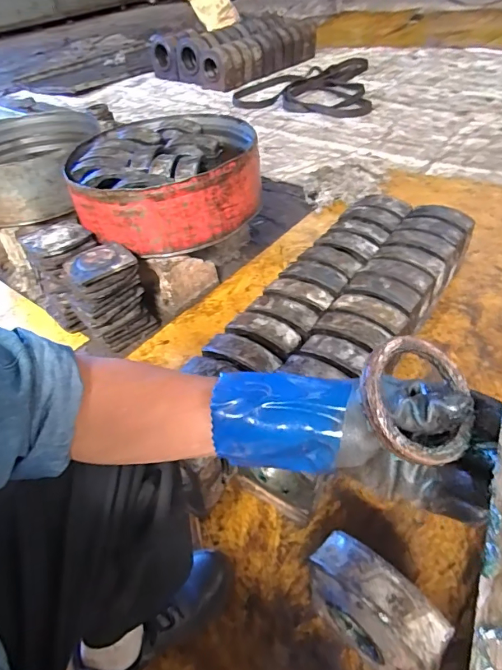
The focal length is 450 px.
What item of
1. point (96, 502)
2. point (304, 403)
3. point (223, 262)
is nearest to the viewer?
point (304, 403)

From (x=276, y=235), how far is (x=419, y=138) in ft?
3.736

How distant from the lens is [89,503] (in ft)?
1.566

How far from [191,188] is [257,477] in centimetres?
73.6

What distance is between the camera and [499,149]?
2.128m

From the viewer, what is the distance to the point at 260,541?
87.7cm

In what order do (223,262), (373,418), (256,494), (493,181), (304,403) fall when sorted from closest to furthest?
1. (373,418)
2. (304,403)
3. (256,494)
4. (223,262)
5. (493,181)

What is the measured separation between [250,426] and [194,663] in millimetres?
572

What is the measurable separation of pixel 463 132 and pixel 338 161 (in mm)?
685

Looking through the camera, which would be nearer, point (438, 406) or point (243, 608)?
point (438, 406)

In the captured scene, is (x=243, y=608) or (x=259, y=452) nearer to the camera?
(x=259, y=452)

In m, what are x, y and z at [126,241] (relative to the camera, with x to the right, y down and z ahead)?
(-0.360, -0.272, 1.228)

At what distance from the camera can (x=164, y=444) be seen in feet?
1.337

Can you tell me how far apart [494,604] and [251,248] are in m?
1.536

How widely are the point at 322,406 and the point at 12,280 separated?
1.557m

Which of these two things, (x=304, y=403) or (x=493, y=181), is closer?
(x=304, y=403)

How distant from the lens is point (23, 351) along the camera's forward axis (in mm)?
362

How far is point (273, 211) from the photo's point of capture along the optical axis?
1880mm

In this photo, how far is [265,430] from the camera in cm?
39.8

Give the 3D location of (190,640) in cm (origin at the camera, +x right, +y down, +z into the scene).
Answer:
(-10.8, 50.2, 76.7)

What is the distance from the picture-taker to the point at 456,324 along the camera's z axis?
1.285 m

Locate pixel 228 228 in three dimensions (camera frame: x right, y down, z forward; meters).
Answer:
(-0.074, -0.319, 1.289)

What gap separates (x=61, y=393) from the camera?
36.9 cm
